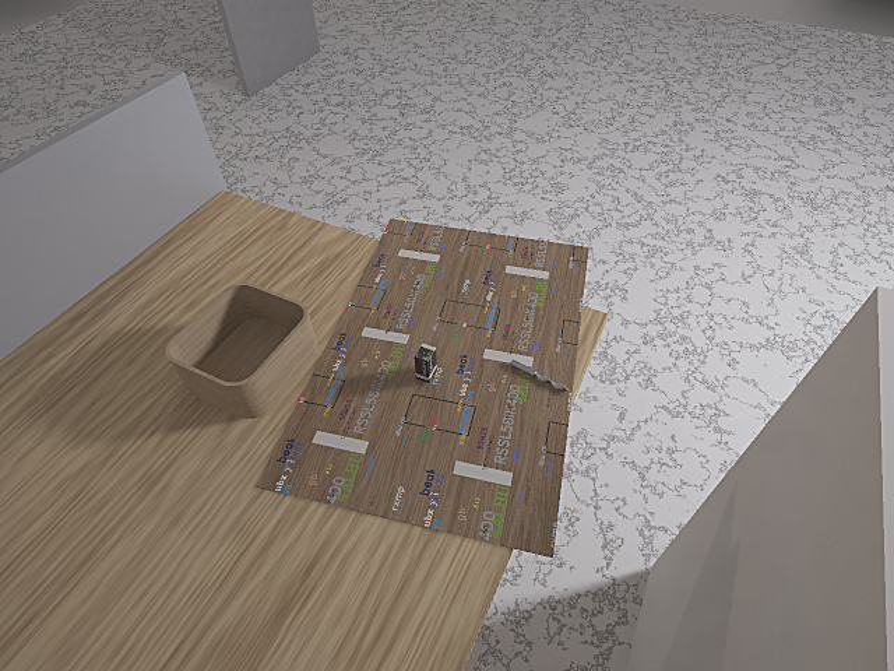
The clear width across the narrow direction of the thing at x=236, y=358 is 13.9 cm.
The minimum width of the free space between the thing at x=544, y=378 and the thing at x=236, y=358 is 29.8 cm.
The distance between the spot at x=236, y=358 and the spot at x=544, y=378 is 46.7 cm.
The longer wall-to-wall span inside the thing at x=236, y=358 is 15.8 cm.
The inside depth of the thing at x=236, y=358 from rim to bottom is 7.4 cm.
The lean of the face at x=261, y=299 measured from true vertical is 1 degree.
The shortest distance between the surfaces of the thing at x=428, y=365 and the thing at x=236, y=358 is 16.5 cm.
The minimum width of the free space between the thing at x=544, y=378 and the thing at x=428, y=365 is 11.0 cm.
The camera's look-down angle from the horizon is 49 degrees.
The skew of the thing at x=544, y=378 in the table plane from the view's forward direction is 55 degrees.
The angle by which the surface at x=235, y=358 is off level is 0 degrees.
